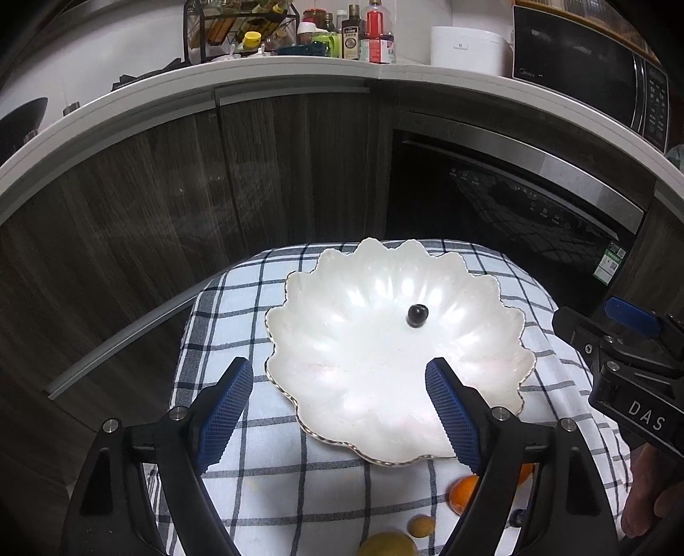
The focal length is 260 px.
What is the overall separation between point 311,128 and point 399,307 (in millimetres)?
391

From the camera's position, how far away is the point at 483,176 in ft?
1.476

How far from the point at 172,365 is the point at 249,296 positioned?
0.322 m

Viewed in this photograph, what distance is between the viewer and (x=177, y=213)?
1.200 ft

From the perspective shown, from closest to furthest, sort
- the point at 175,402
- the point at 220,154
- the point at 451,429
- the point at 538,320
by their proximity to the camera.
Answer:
the point at 451,429 < the point at 175,402 < the point at 538,320 < the point at 220,154

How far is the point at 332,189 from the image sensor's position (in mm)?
589

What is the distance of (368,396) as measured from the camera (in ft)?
0.849

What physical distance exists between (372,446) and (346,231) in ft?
1.941

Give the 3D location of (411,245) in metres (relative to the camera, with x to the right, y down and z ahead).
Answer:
(0.100, -0.062, 0.353)

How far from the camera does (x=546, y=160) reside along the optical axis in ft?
1.056

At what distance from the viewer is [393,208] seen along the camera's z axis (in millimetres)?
689

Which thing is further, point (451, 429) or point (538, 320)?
point (538, 320)

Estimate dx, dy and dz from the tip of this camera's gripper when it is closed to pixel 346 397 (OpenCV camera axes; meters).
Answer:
(0.008, 0.076, 0.125)

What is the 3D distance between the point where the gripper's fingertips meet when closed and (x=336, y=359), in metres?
0.170

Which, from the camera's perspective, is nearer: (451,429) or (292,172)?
(451,429)

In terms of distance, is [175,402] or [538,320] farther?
[538,320]

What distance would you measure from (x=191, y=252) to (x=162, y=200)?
117mm

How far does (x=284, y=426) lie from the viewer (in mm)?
237

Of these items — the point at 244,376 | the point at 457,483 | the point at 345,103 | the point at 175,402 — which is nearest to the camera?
the point at 244,376

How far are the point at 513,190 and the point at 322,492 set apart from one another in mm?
576

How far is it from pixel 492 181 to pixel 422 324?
0.358 m

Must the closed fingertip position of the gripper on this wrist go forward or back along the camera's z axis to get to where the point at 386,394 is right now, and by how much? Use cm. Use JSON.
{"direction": "forward", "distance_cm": 13.0}

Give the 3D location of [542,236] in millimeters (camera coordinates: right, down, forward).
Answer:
(412, -110, 407)

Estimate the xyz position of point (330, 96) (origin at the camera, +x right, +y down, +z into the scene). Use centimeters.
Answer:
(-1.9, -40.1, 43.5)

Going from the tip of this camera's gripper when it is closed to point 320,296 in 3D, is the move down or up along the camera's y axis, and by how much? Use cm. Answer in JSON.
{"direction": "up", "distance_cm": 2.8}

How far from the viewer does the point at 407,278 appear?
0.356 metres

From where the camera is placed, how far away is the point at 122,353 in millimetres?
383
